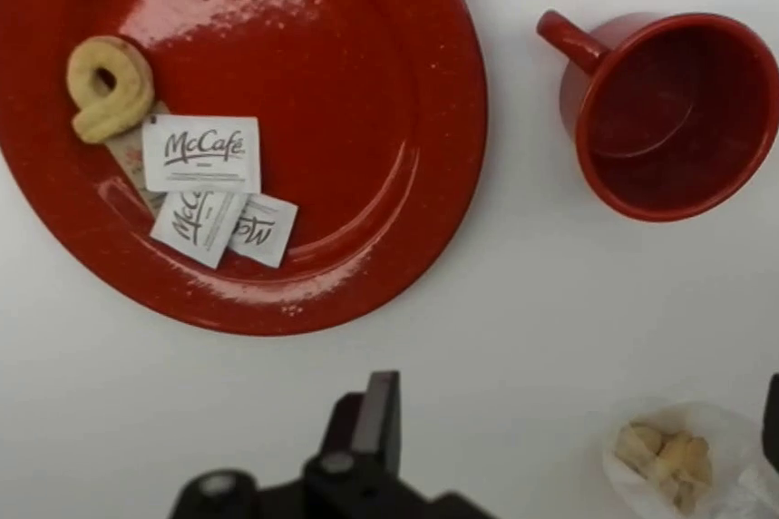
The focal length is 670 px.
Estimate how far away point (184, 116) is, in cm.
36.6
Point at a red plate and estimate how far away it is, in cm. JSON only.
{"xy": [355, 97], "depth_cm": 36.6}
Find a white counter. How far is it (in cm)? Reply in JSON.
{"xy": [526, 306], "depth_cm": 43.3}
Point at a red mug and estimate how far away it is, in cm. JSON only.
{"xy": [676, 121], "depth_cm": 37.1}
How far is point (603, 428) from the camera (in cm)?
48.4
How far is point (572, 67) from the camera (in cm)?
34.4
